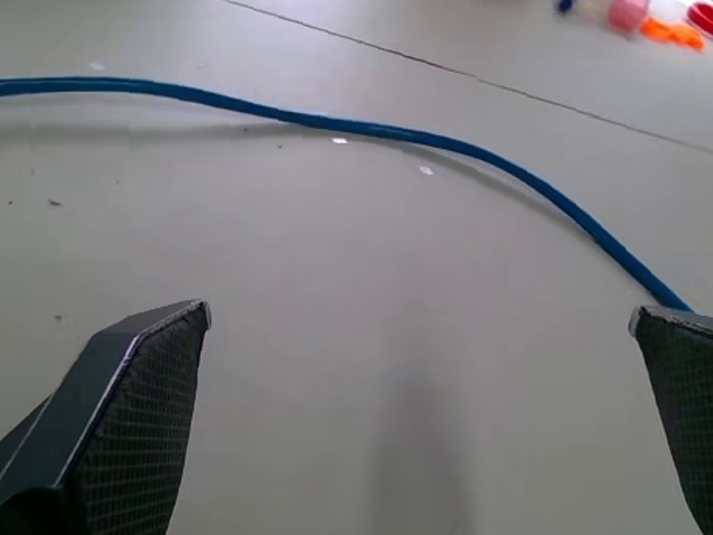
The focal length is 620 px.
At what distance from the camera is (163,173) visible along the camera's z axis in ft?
0.59

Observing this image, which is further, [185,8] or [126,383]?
[185,8]

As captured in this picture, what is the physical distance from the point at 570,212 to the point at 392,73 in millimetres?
108

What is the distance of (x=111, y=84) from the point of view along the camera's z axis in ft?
0.66

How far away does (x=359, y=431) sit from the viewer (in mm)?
136

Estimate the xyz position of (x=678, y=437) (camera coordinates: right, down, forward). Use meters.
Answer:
(0.047, 0.025, 0.091)

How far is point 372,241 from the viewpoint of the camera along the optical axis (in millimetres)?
188

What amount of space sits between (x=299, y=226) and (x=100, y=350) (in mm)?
113

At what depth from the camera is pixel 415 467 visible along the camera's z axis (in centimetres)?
13.4

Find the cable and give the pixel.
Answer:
(345, 129)

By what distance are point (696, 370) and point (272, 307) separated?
97 millimetres

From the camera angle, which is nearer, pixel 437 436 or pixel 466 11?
pixel 437 436

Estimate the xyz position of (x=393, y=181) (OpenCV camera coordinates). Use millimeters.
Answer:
(13, -30, 217)

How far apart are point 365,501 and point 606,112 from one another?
28.4cm

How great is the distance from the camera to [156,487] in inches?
2.90

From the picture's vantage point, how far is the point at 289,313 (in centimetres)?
15.5

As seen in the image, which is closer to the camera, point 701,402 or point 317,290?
point 701,402

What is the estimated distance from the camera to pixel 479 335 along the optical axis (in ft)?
0.56
